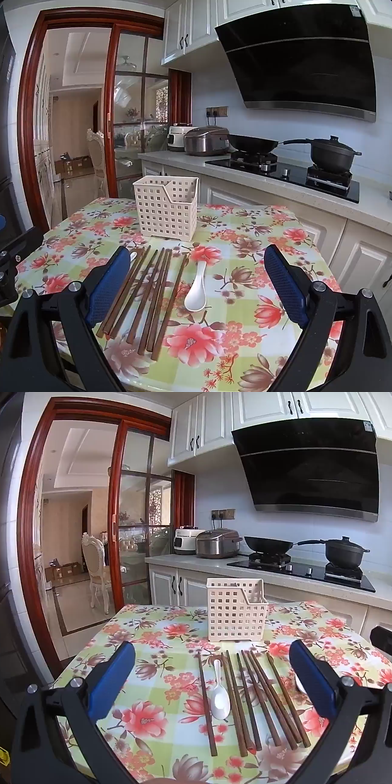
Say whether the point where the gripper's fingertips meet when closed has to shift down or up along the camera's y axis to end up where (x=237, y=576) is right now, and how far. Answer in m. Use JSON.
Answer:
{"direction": "up", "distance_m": 0.092}

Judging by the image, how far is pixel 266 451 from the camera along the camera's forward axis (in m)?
0.868

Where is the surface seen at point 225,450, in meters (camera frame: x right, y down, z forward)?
(0.189, -0.994, 1.063)

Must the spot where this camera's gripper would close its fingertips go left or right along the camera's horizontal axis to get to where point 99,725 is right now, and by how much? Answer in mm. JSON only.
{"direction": "left", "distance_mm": 174}

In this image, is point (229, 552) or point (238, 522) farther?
point (238, 522)

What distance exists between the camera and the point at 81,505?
4.661 m

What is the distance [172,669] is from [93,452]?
13.418 ft

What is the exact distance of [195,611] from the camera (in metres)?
0.649

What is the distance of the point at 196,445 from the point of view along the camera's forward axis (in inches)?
45.68

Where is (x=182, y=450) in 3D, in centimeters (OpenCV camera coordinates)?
(-13.9, -116.1, 126.5)

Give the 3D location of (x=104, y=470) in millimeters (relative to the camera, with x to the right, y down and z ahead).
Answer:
(-2413, -2958, 3636)

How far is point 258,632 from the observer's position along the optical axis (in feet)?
1.467

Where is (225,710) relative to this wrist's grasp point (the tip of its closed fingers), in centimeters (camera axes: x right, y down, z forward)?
(3.1, 15.7, 11.5)

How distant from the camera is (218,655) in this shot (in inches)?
16.03

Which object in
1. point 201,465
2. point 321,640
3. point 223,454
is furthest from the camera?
point 201,465

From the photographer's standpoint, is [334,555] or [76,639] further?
[76,639]

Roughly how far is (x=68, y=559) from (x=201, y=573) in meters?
5.492

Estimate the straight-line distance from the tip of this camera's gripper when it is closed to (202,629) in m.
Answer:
0.406

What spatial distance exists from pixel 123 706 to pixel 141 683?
6.4 centimetres

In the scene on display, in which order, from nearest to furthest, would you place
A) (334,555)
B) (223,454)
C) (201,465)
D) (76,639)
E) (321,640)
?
(321,640)
(334,555)
(223,454)
(201,465)
(76,639)

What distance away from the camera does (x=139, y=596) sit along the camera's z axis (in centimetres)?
171.6

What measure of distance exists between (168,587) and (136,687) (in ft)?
3.573

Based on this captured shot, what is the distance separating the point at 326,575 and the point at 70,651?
2.162 meters

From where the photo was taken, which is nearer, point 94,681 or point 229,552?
point 94,681

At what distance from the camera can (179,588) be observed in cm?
128.8

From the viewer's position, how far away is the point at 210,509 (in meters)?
1.661

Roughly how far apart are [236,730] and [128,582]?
1.557 metres
